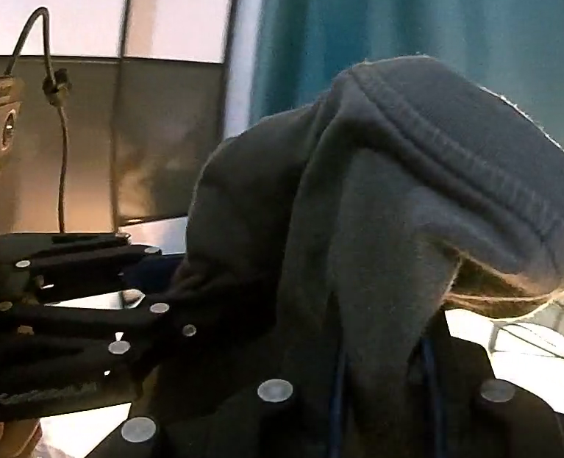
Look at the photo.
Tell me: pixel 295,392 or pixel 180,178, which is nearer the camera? pixel 295,392
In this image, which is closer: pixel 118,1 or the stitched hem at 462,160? stitched hem at 462,160
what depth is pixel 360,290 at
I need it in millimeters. 99
